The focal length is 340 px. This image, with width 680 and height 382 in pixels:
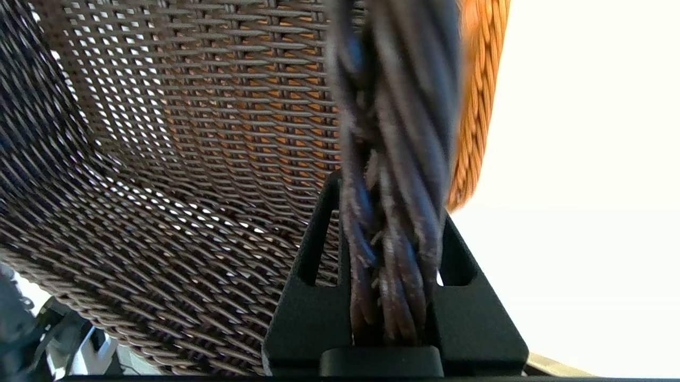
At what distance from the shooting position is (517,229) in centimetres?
32.7

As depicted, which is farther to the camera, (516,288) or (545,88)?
(516,288)

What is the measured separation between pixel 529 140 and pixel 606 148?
2.22 inches

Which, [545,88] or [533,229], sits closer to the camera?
[545,88]

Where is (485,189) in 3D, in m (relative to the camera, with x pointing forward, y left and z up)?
(0.329, -0.140, 0.004)

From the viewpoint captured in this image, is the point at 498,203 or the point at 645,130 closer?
the point at 645,130

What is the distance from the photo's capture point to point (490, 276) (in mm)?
350

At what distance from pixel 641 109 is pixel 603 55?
0.051 metres

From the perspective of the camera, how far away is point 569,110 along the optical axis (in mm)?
283

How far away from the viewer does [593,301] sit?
1.034 feet

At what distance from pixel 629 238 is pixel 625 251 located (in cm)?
1.2

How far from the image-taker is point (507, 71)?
0.968ft

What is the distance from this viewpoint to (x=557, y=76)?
0.921ft

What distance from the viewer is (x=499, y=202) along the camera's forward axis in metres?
0.328

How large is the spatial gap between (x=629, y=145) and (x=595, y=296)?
5.51 inches

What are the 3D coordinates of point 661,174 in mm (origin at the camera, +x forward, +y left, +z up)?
(269, -253, 15)

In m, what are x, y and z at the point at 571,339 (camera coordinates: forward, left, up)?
(0.331, -0.225, -0.143)

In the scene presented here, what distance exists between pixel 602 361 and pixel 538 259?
0.115m

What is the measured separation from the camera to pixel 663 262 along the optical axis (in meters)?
0.284

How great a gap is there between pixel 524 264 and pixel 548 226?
44 mm

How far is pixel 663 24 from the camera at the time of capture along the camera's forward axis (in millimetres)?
246
